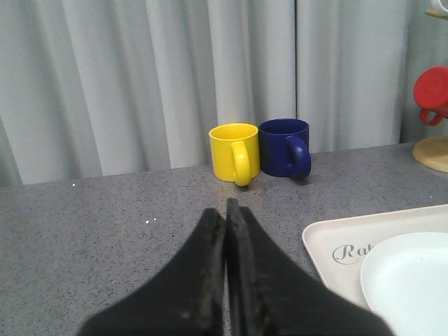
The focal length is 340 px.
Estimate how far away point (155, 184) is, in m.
0.625
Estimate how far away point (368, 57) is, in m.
0.620
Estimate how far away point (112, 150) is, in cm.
67.0
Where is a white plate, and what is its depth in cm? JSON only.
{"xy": [404, 269], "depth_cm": 37.3}
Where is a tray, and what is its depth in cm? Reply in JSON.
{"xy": [338, 244], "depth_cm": 42.2}
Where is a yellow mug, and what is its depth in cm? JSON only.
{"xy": [234, 141], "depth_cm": 57.2}
